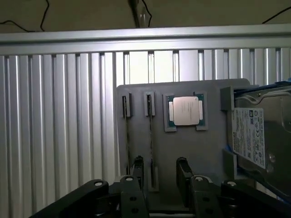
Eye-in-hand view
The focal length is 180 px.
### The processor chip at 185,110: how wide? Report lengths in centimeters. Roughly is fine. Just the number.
4

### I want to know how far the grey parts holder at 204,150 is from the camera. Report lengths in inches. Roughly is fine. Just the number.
11

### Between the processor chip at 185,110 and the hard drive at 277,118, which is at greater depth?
processor chip

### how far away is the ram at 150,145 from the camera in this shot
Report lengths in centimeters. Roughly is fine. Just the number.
28

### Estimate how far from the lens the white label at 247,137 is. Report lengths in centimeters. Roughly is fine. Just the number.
21

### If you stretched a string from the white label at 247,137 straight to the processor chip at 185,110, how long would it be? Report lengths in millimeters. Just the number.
87

